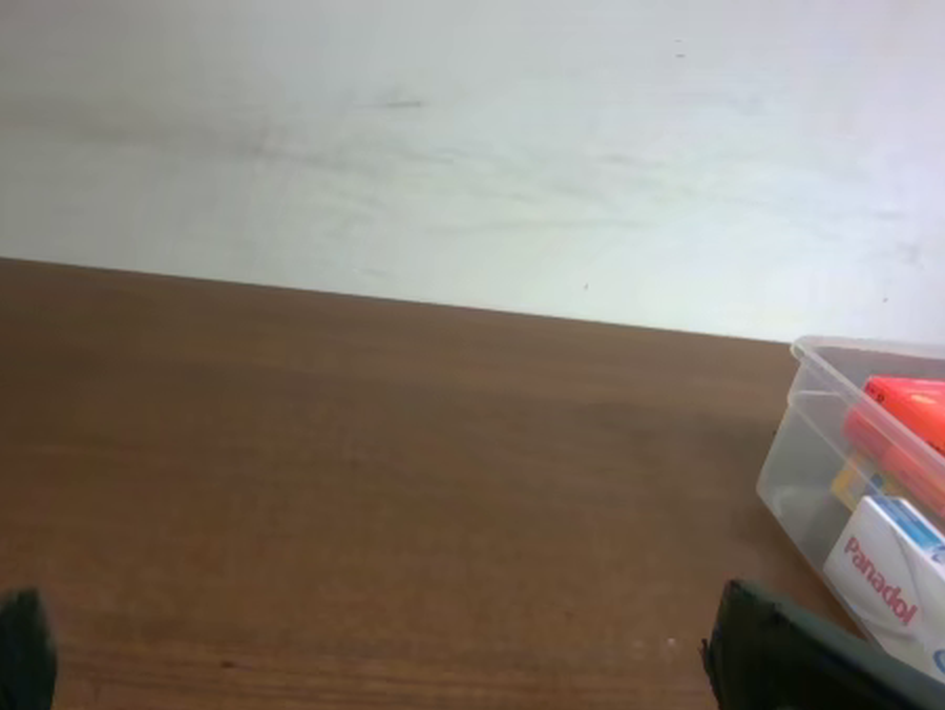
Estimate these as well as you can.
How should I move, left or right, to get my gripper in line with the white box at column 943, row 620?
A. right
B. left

A

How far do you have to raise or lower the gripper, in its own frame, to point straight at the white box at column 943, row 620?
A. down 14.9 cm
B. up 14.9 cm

A

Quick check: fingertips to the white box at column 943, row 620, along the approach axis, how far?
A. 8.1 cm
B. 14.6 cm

B

